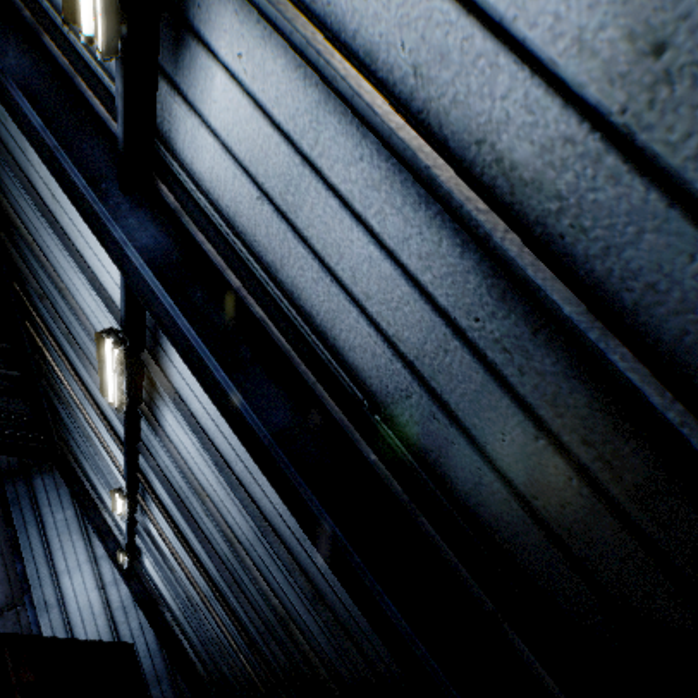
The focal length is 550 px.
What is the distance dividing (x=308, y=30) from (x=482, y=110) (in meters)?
0.93

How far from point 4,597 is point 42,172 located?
579 inches

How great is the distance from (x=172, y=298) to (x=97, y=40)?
1.56m

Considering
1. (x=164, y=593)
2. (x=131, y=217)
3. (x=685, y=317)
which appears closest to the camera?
(x=685, y=317)

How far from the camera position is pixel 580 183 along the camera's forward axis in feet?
6.71

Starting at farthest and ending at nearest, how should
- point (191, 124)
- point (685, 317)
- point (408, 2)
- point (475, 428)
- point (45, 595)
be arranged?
point (45, 595)
point (191, 124)
point (475, 428)
point (408, 2)
point (685, 317)

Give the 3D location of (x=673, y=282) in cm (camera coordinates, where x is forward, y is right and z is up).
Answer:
(196, 101, 19)

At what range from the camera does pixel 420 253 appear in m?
2.66

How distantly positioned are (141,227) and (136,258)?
1.38ft

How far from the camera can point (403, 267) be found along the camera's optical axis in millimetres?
2776

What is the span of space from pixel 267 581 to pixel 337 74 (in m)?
5.92

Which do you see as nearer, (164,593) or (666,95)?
(666,95)

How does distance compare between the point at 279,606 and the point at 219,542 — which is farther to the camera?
the point at 219,542

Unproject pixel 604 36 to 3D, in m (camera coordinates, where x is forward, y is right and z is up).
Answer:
(1.84, 0.72, 0.89)

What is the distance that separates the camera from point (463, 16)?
2.11 m

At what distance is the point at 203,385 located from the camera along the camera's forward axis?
3717mm

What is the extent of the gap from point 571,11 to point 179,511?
794cm

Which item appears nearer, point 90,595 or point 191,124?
point 191,124

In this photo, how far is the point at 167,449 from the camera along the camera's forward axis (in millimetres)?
7156

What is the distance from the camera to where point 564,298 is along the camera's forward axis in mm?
2189

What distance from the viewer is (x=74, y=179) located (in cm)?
396

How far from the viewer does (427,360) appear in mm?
2914

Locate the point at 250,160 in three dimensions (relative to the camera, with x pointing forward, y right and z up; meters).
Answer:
(3.31, -0.60, 1.09)
